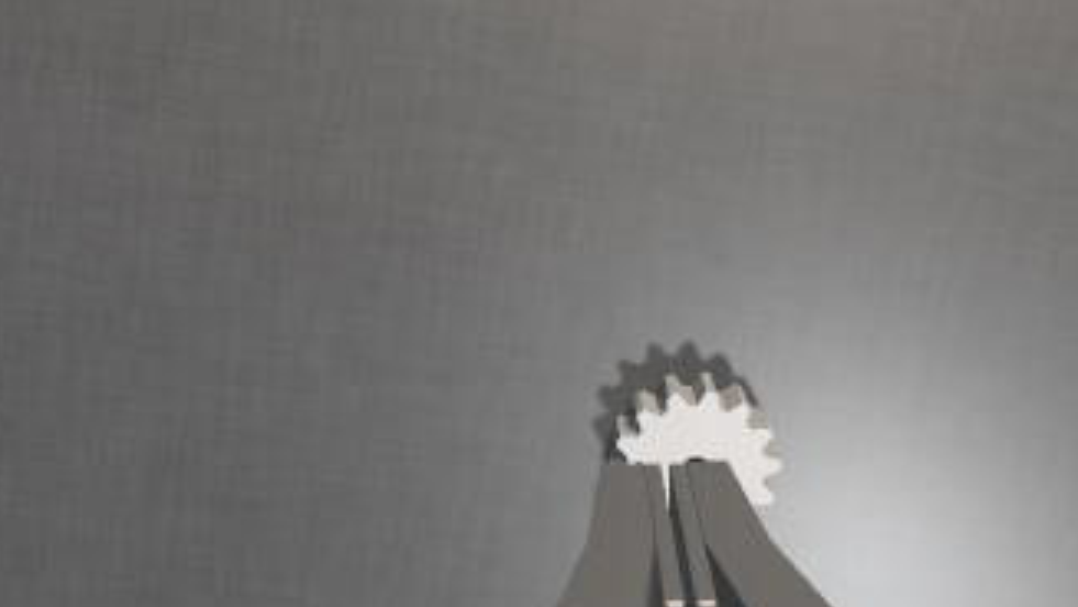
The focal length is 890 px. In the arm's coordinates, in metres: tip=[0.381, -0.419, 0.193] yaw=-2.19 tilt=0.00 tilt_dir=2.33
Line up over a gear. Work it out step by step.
Gear: at (700, 430)
Going straight down, the gripper lands at: (624, 280)
Error right in the image ≈ 0.019 m
Error up in the image ≈ -0.038 m
Image right, in the arm's axes = (cos(yaw), sin(yaw)) = (cos(-2.19), sin(-2.19)) = (-0.580, -0.814)
Image up, in the arm's axes = (-sin(yaw), cos(yaw)) = (0.814, -0.580)
Move = error right × image right + error up × image up = 0.019 × (-0.580, -0.814) + (-0.038) × (0.814, -0.580) = (-0.042, 0.007) m
New position = tip + move = (0.381, -0.419) + (-0.042, 0.007) = (0.339, -0.412) m
Distance to move = √((-0.042)² + 0.007²) = 0.043 m
Lined up to begin with (within 0.02 m)? 0.043 ≥ 0.02, so no
